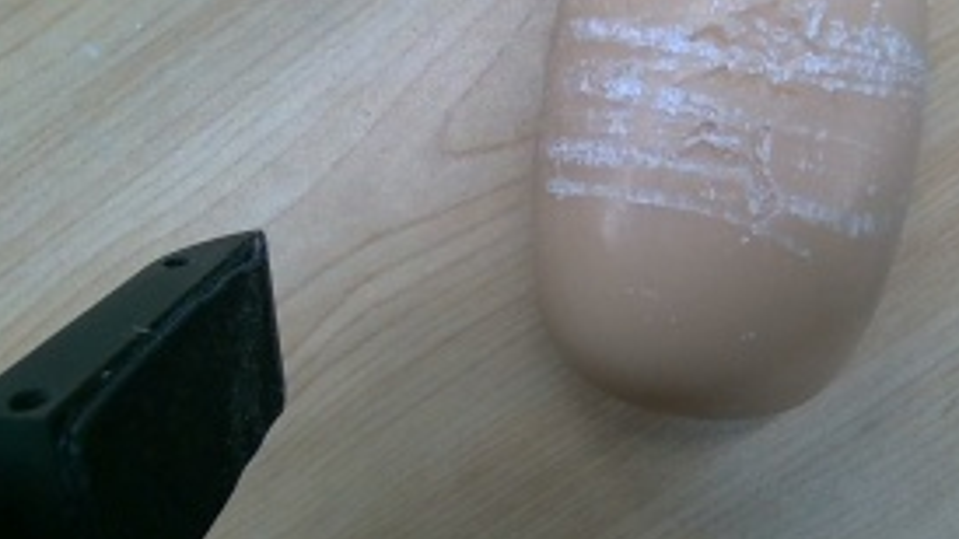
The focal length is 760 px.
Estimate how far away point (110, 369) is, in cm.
6.4
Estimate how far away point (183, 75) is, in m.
0.135
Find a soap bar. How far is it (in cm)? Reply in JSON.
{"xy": [733, 127], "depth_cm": 10.7}
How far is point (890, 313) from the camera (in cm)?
13.5
